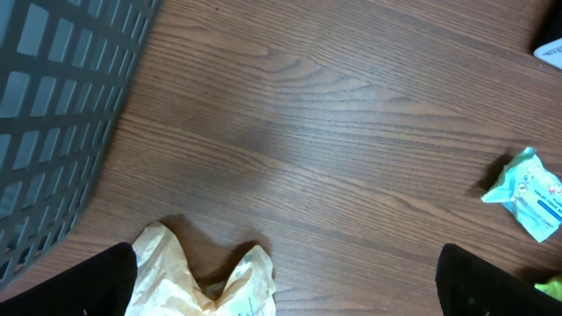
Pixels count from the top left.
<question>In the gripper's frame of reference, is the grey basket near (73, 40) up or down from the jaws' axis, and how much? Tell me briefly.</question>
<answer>Go 6.0 centimeters up.</answer>
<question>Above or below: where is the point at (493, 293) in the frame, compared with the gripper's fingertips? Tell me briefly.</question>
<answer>In the frame, the point at (493, 293) is below the gripper's fingertips.</answer>
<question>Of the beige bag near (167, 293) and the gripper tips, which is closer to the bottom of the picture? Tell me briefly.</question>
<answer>The beige bag near (167, 293) is nearer the bottom of the picture than the gripper tips.</answer>
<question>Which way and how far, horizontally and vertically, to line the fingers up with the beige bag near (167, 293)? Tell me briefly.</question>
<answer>Correction is 12.6 centimeters to the left and 19.9 centimeters down.</answer>
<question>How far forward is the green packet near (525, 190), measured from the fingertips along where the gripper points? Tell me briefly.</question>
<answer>22.7 centimeters in the pointing direction.</answer>
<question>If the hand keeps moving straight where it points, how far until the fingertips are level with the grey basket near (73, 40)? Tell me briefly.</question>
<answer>12.7 centimeters forward.</answer>
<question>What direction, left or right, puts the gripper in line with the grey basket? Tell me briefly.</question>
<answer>Left, no doubt.</answer>
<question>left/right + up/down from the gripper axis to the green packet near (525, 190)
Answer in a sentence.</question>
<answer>It's 30.1 centimeters to the right and 11.6 centimeters down in the gripper's frame.</answer>
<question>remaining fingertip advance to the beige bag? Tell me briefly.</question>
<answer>14.4 centimeters or so.</answer>
